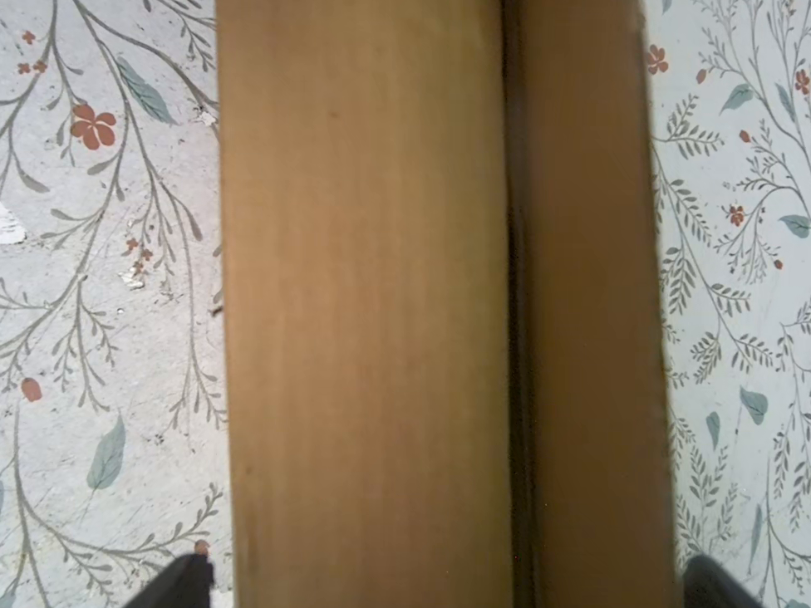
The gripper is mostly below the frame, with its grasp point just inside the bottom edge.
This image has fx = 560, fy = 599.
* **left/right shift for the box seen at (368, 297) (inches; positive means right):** -0.6
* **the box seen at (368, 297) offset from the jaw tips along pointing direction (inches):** 0.9
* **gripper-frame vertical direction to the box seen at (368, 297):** up
